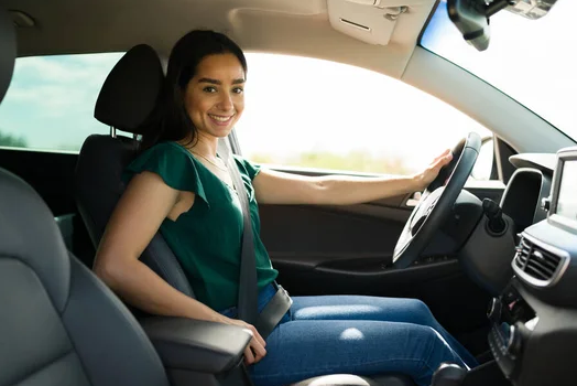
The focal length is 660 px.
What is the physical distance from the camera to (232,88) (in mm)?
1969

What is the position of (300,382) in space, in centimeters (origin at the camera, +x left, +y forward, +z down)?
(-3, 167, 48)

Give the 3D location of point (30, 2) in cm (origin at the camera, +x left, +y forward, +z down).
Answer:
(90, 231, -66)

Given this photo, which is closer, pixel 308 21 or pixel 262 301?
pixel 262 301

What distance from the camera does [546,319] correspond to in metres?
1.34

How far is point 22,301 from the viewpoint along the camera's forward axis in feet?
3.81

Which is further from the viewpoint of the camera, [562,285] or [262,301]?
[262,301]

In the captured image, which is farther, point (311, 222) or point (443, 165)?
point (311, 222)

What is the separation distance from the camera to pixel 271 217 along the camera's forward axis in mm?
2778

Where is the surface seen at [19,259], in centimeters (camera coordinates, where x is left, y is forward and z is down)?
(47, 117, 12)

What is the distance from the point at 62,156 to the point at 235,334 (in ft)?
5.77

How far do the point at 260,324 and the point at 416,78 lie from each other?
3.54 feet

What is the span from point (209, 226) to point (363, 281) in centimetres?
106

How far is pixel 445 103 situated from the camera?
7.62ft

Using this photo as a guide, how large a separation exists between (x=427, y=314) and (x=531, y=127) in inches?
29.2

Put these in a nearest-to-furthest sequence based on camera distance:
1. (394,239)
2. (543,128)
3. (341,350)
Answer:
(341,350) → (543,128) → (394,239)

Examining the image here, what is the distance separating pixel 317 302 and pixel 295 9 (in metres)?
0.98

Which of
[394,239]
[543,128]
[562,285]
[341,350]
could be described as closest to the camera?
[562,285]

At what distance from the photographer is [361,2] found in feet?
6.22

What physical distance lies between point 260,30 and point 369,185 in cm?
70

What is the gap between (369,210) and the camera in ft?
9.03

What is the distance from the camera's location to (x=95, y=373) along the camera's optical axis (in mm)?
1304

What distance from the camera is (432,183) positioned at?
2.01 metres
